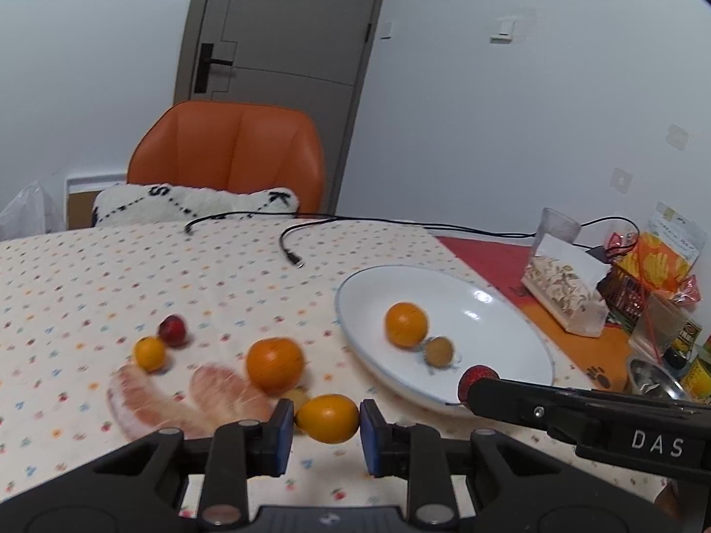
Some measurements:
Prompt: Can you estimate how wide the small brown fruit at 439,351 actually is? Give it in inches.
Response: 1.0 in.

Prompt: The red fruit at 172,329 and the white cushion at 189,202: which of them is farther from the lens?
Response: The white cushion.

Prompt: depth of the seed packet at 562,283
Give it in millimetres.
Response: 446 mm.

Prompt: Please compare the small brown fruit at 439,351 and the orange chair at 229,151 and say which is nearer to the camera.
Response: The small brown fruit.

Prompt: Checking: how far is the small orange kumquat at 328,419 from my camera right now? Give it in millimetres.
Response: 150 mm.

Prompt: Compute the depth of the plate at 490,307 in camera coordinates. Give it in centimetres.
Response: 36.3 cm.

